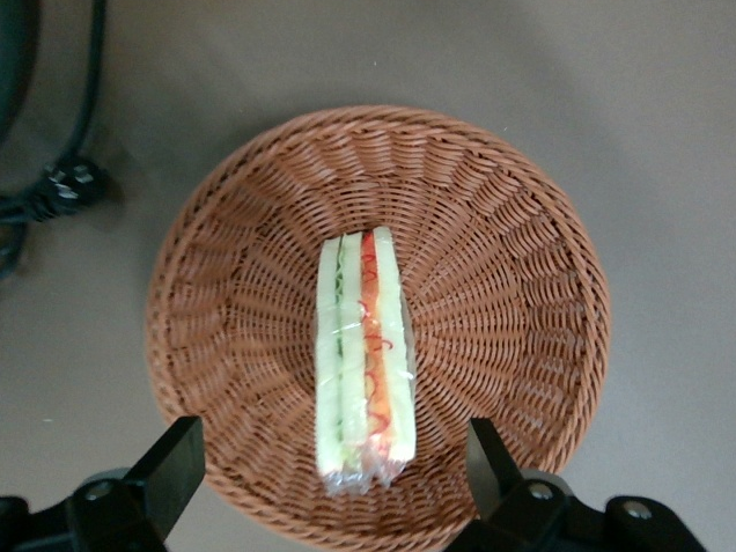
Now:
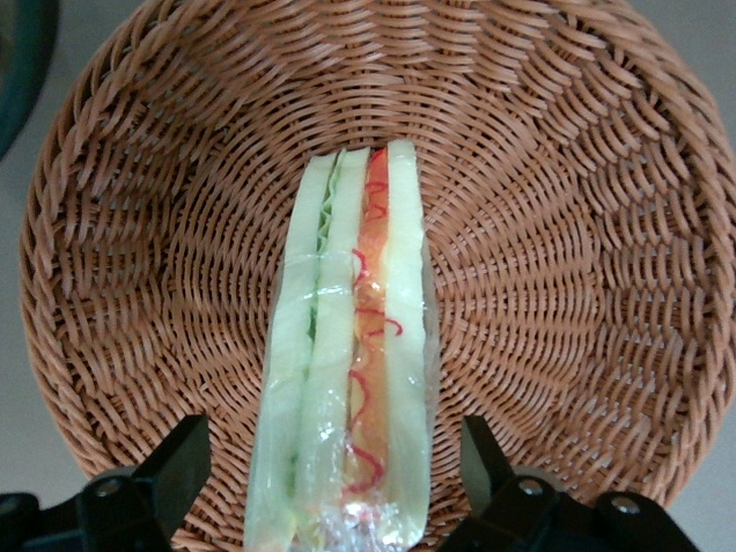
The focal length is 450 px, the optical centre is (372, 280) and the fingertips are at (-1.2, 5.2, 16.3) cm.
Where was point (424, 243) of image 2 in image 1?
[401, 292]
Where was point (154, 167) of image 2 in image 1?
[221, 255]
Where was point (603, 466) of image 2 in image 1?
[537, 427]
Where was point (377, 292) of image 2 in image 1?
[376, 325]
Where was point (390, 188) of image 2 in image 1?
[377, 259]
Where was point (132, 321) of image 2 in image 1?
[210, 358]
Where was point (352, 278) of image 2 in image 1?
[360, 318]
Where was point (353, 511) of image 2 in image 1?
[375, 445]
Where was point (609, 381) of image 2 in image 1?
[537, 369]
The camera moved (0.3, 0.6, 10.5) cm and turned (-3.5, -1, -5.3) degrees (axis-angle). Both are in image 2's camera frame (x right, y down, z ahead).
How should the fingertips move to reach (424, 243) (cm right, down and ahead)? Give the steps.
In image 1: (401, 292)
Lens distortion: small
Corrected for the turn = (401, 292) rotated by (3.5, 1, 5.3) degrees = (409, 268)
Shift in y = 268 − 243 = 25 px
Pixels from centre = 268 − 280 = -12 px
Depth = (focal length × move down − pixels from centre × move ahead) / shift = (450 × 0.6 − (-12) × 10.5) / 25 = (270 − (-126)) / 25 = 396 / 25 = 15.8 cm
Right of the camera = (x − centre x) × depth / focal length = (424 − 372) × 15.8 / 450 = 1.8 cm
Down from the camera = (y − centre y) × depth / focal length = (243 − 280) × 15.8 / 450 = -1.3 cm
From the fingertips = (right, down, depth) − fingertips = (1.8, -1.3, 15.8) − (-1.2, 5.2, 16.3) = (3.0, -6.5, -0.5) cm
If I closed now, would that point be between the fingertips? no
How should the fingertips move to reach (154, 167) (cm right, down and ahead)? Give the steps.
In image 1: (221, 255)
Lens distortion: small
Corrected for the turn = (221, 255) rotated by (3.5, 1, 5.3) degrees = (233, 214)
Shift in x = 233 − 154 = 79 px
Pixels from centre = 233 − 372 = -139 px
Depth = (focal length × move right − pixels from centre × move ahead) / shift = (450 × 0.3 − (-139) × 10.5) / 79 = (135 − (-1459.5)) / 79 = 1594.5 / 79 = 20.2 cm
Right of the camera = (x − centre x) × depth / focal length = (154 − 372) × 20.2 / 450 = -9.8 cm
Down from the camera = (y − centre y) × depth / focal length = (167 − 280) × 20.2 / 450 = -5.1 cm
From the fingertips = (right, down, depth) − fingertips = (-9.8, -5.1, 20.2) − (-1.2, 5.2, 16.3) = (-8.6, -10.3, 3.9) cm
If I closed now, would that point be between the fingertips? no
